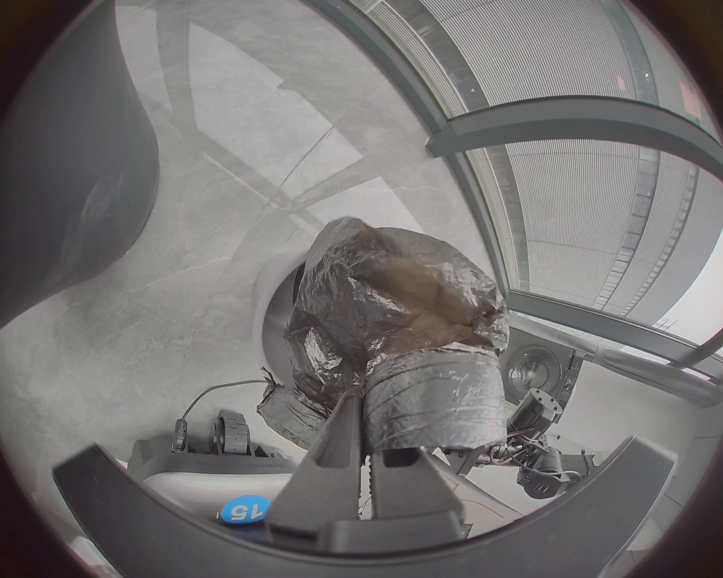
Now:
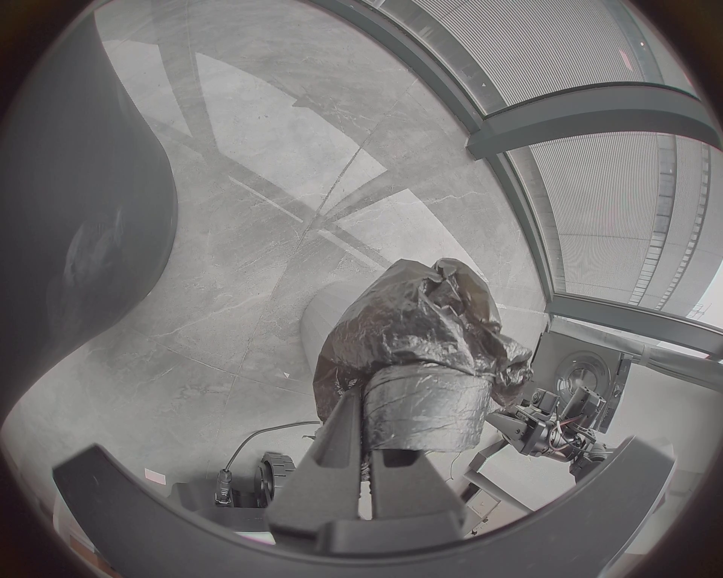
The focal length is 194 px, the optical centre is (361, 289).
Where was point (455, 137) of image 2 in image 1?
[416, 135]
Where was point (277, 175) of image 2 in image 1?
[245, 157]
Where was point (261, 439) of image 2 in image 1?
[216, 395]
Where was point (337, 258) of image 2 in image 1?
[291, 232]
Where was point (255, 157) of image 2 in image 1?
[229, 141]
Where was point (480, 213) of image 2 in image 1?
[433, 206]
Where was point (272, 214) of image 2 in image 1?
[238, 190]
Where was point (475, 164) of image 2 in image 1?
[432, 161]
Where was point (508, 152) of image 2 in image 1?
[469, 153]
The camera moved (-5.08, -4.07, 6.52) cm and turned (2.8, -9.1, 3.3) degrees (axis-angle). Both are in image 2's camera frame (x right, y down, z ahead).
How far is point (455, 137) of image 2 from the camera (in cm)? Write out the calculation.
In image 1: (416, 135)
Lens distortion: too large to triangulate
Depth by eye ≈ 48.6 cm
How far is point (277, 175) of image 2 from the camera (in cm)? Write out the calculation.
In image 1: (245, 157)
Lens distortion: too large to triangulate
Depth by eye ≈ 29.4 cm
